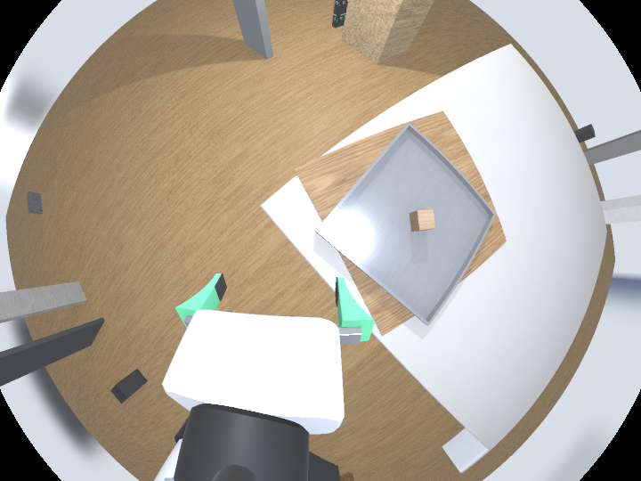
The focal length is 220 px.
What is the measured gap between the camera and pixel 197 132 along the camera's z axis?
3.747 ft

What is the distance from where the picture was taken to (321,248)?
1.148 ft

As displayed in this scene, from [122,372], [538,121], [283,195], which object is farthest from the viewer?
[122,372]

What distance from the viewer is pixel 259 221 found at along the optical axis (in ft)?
3.77

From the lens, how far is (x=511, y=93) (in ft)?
1.30

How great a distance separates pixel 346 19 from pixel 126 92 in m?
1.97

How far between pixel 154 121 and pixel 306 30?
1.39 m

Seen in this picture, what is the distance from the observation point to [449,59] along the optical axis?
1273 millimetres

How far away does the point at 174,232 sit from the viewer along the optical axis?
44.08 inches

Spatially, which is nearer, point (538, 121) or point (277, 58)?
point (538, 121)

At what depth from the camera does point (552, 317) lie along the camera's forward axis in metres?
0.38

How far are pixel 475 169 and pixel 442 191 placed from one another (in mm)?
118

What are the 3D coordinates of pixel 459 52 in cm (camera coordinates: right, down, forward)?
(137.9, -185.5, 128.9)

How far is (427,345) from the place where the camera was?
0.36m

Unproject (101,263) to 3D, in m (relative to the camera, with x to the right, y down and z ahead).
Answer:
(-1.659, 0.172, 1.072)

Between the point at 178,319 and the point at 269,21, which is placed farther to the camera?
the point at 269,21

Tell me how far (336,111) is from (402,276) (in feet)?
3.93
